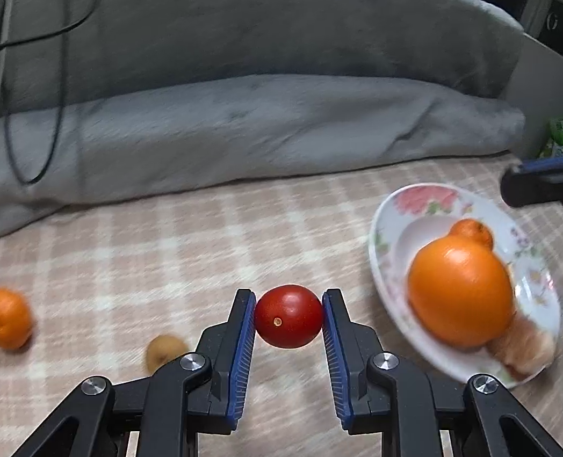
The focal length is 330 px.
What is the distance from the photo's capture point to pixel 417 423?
0.056m

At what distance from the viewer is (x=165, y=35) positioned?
0.205 meters

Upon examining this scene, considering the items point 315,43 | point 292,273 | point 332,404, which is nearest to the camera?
point 332,404

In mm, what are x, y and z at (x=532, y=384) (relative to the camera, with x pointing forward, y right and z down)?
(177, 189, 122)

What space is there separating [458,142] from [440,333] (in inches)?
10.59

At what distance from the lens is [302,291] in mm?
115

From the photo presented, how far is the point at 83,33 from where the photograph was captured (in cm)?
17.5

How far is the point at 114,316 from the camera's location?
0.178 meters

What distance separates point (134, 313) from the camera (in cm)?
18.2

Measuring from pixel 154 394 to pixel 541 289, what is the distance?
285 mm

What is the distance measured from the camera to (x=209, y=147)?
0.238 meters

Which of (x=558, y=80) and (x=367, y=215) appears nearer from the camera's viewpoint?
(x=367, y=215)

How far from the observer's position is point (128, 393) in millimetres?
70

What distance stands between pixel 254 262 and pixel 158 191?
95 millimetres

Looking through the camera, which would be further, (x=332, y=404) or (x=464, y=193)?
(x=464, y=193)

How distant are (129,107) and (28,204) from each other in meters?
0.108

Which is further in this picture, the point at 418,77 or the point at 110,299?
the point at 418,77

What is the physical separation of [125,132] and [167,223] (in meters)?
0.073

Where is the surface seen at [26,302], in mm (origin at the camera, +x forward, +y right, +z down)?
(166, -167, 50)

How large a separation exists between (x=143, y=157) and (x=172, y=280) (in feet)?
0.296

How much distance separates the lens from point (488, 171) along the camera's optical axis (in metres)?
0.368

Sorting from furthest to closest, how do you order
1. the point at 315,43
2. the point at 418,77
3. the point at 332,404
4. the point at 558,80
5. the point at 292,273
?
the point at 558,80 → the point at 418,77 → the point at 315,43 → the point at 292,273 → the point at 332,404

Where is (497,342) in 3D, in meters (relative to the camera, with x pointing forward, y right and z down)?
(0.172, 0.139, 0.076)
